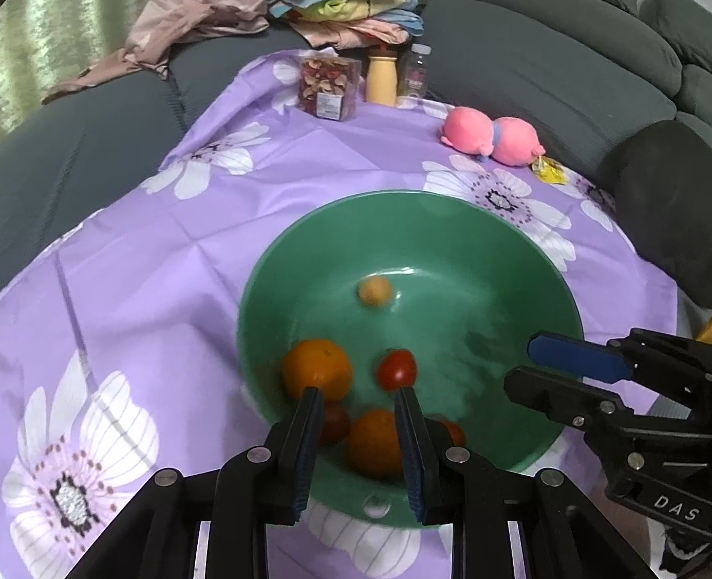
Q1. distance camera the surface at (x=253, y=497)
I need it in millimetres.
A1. Estimated at 58 mm.

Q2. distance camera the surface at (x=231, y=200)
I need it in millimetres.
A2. Estimated at 332 mm.

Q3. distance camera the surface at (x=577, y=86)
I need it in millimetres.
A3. Estimated at 418 mm.

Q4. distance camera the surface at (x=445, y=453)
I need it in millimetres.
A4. Estimated at 74 mm.

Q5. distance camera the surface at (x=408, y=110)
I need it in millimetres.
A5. Estimated at 568 mm.

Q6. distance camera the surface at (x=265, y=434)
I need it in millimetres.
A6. Estimated at 166 mm.

